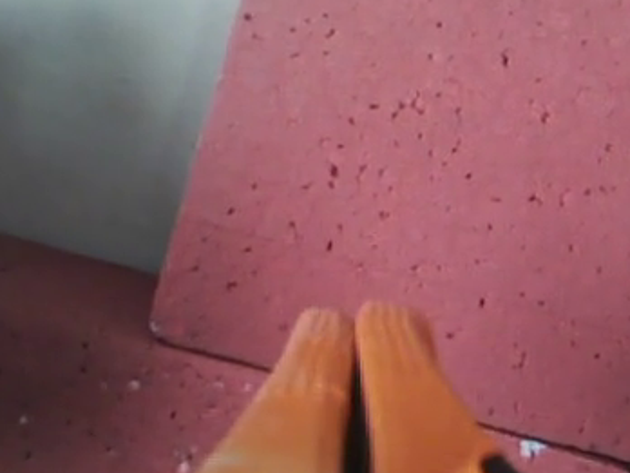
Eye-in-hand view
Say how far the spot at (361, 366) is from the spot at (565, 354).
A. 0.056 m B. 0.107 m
B
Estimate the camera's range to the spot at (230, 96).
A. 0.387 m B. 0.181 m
B
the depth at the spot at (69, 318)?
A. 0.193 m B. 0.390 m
A
